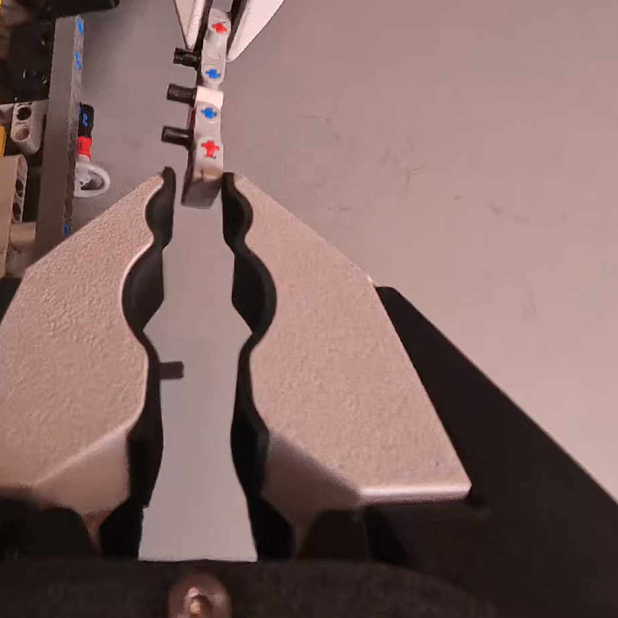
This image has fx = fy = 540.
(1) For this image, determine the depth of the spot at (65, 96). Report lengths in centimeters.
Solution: 15 cm.
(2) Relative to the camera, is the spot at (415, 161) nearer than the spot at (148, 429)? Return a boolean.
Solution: false
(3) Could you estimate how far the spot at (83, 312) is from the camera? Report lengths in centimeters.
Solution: I'd say 8 cm.
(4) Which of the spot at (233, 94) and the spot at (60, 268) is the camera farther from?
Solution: The spot at (233, 94) is the farther one.
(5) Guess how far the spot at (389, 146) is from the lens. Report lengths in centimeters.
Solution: It's about 24 cm away.
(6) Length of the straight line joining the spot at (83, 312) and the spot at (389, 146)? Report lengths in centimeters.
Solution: approx 18 cm
